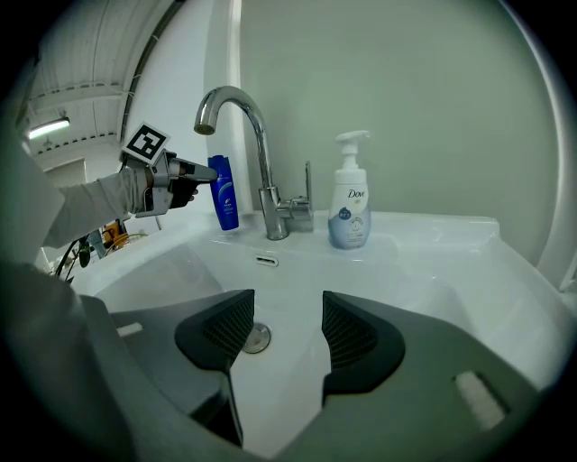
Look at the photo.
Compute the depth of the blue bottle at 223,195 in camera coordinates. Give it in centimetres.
28.5

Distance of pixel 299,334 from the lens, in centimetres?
20.7

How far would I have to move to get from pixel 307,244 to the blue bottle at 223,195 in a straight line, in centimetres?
21.5

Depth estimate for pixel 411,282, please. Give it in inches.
5.7

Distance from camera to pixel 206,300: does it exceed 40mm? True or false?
True

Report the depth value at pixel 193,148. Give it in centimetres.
38.6

